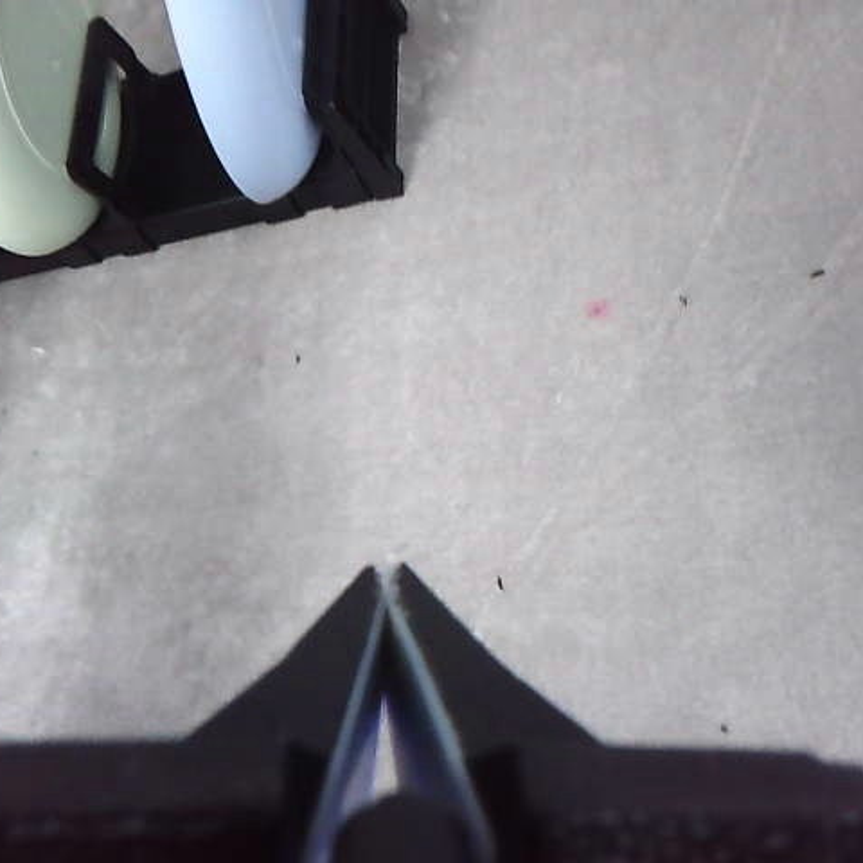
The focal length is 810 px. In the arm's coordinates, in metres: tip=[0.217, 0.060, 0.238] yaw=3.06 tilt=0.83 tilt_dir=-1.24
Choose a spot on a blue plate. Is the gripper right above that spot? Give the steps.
Blue plate: at (241, 90)
Where the gripper would land: (609, 679)
Error right in the image: about -0.103 m
Error up in the image: about 0.220 m
Image right, in the arm's axes = (cos(yaw), sin(yaw)) = (cos(3.06), sin(3.06)) = (-0.997, 0.082)
Image up, in the arm's axes = (-sin(yaw), cos(yaw)) = (-0.082, -0.997)
Move = error right * image right + error up * image up = -0.103 * (-0.997, 0.082) + 0.220 * (-0.082, -0.997) = (0.085, -0.228) m
Goal = tip + move = (0.217, 0.060) + (0.085, -0.228) = (0.302, -0.168) m
Distance to move = sqrt(0.085^2 + (-0.228)^2) = 0.243 m
Lined up (within 0.02 m)? 0.243 >= 0.02, so no
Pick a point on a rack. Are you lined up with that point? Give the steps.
Rack: at (340, 162)
Where the gripper would land: (609, 679)
Error right in the image: about -0.103 m
Error up in the image: about 0.250 m
Image right, in the arm's axes = (cos(yaw), sin(yaw)) = (cos(3.06), sin(3.06)) = (-0.997, 0.082)
Image up, in the arm's axes = (-sin(yaw), cos(yaw)) = (-0.082, -0.997)
Move = error right * image right + error up * image up = -0.103 * (-0.997, 0.082) + 0.250 * (-0.082, -0.997) = (0.082, -0.258) m
Goal = tip + move = (0.217, 0.060) + (0.082, -0.258) = (0.299, -0.198) m
Distance to move = sqrt(0.082^2 + (-0.258)^2) = 0.271 m
Lined up (within 0.02 m)? 0.271 >= 0.02, so no
